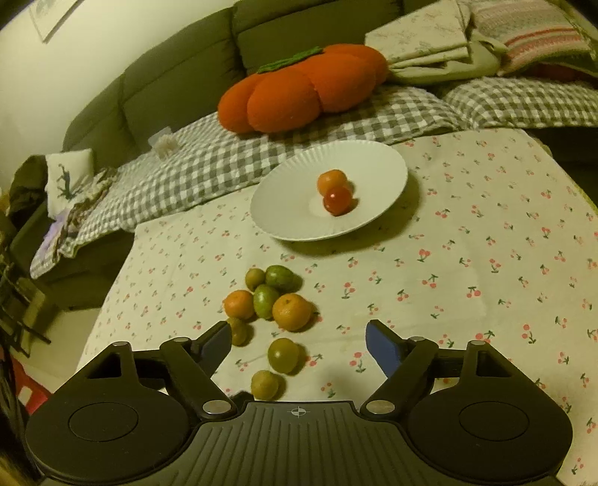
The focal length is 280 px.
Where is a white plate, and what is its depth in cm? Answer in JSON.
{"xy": [292, 221], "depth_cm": 35.2}
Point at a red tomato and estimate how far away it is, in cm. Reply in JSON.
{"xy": [337, 200], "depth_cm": 32.9}
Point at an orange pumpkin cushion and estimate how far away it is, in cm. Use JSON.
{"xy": [303, 90], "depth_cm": 39.2}
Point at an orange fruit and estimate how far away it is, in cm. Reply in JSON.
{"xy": [331, 180], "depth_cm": 35.1}
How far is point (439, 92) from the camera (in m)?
0.498
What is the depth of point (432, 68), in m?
0.443
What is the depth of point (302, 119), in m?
0.421
